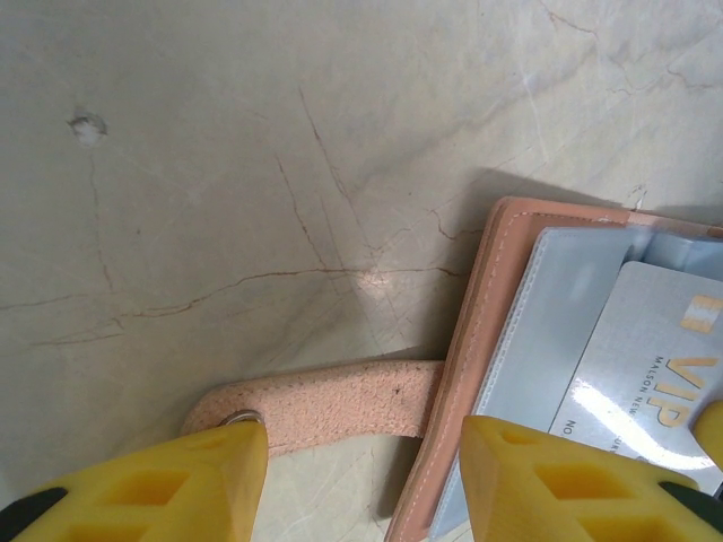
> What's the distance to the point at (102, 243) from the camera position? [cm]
6.7 cm.
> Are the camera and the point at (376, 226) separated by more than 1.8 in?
Yes.
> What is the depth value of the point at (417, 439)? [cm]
12.5 cm.
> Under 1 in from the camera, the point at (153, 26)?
No.
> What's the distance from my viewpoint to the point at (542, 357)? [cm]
12.0 cm.
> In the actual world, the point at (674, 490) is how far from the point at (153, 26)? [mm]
96 mm.
